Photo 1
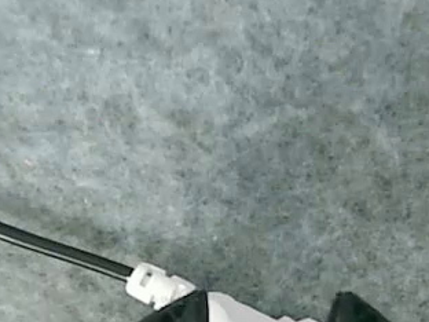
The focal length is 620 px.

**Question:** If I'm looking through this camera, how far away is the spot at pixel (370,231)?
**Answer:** 14.2 centimetres

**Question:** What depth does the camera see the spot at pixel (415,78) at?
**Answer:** 13.4 centimetres

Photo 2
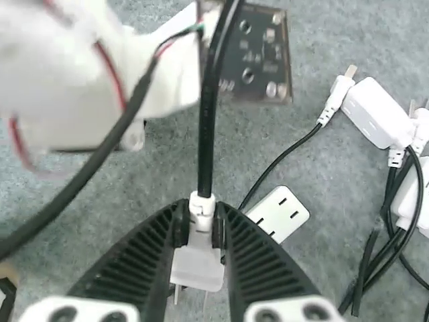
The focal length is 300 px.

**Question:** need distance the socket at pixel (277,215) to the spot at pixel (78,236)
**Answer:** 14.9 centimetres

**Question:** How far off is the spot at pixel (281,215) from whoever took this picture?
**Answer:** 21.7 centimetres

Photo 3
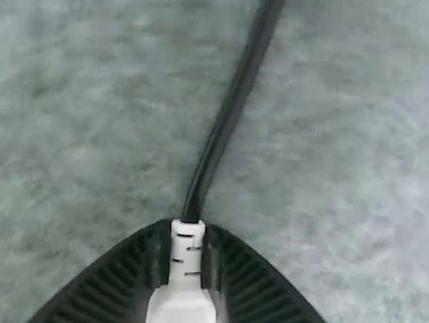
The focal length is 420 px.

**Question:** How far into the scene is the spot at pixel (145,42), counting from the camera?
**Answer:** 9.4 centimetres

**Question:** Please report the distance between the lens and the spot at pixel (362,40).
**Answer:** 9.9 centimetres

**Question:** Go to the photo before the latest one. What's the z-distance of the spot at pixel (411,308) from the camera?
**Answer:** 23.1 centimetres

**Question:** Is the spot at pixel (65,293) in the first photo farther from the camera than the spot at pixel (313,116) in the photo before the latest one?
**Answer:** no

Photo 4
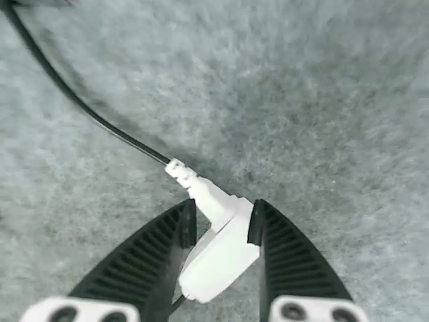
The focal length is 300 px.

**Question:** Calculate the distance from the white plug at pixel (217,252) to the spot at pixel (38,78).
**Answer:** 11.3 centimetres

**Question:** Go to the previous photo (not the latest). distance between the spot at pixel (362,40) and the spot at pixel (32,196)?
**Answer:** 9.0 centimetres

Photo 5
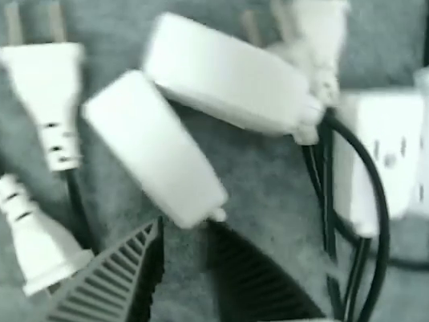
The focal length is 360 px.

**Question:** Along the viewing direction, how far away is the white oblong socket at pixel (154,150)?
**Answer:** 9.9 centimetres

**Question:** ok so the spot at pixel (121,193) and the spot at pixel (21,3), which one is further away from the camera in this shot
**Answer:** the spot at pixel (121,193)

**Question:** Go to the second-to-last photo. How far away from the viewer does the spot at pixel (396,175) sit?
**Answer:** 16.0 centimetres

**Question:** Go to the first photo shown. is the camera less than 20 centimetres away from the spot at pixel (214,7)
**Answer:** yes

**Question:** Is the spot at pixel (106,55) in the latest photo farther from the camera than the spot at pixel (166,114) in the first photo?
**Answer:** no

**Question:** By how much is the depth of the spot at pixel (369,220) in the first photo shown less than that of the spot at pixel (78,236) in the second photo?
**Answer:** 8.9 centimetres

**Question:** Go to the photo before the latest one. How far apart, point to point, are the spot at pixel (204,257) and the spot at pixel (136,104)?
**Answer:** 7.8 centimetres

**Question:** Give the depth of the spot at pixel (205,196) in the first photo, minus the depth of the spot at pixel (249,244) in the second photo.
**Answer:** 3.8 centimetres

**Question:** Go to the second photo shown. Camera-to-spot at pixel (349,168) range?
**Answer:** 24.2 centimetres

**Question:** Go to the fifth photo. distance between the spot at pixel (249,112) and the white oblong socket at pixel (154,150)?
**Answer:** 2.8 centimetres

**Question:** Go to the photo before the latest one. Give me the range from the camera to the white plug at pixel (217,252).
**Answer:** 13.9 centimetres

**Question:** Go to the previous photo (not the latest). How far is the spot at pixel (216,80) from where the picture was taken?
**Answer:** 14.1 centimetres

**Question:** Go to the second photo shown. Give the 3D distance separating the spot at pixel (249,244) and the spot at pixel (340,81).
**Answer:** 18.0 centimetres

